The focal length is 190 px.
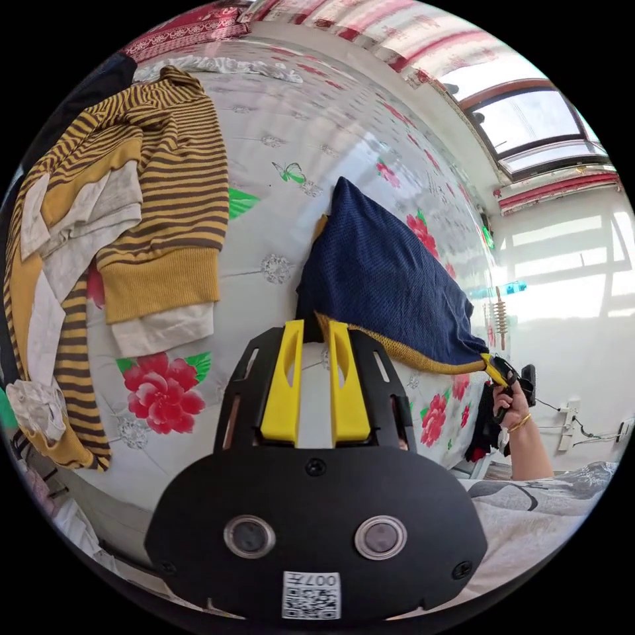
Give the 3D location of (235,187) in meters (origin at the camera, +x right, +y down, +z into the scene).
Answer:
(-0.089, -0.143, 0.155)

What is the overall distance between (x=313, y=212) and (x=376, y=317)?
14.5 centimetres

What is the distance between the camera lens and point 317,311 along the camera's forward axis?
175mm

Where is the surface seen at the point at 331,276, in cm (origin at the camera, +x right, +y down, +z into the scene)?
(1.1, -4.6, 18.1)

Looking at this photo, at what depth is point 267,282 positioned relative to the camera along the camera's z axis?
6.51 inches

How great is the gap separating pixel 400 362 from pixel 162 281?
289mm

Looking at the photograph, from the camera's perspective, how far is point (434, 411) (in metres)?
0.310

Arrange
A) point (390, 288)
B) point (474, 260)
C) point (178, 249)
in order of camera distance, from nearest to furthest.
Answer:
point (178, 249) < point (390, 288) < point (474, 260)

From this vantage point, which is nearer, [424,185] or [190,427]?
[190,427]

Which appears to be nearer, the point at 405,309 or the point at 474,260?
the point at 405,309

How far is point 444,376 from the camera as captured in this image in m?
0.335

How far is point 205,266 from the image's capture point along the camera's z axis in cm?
12.7

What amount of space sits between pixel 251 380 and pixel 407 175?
0.568 metres

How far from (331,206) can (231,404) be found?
24.4cm

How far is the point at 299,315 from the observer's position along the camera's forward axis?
0.176m

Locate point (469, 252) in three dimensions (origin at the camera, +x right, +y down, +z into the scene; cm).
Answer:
(60.8, -28.4, 57.2)

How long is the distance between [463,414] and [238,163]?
740mm

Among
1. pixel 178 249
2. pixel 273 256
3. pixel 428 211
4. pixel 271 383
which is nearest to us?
pixel 271 383

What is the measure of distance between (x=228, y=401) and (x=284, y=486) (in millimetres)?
43

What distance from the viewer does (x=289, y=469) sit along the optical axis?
1.75 inches

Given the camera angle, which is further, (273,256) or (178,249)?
(273,256)

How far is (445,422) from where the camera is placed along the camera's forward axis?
34.2 centimetres

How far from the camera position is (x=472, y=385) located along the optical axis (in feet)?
1.495
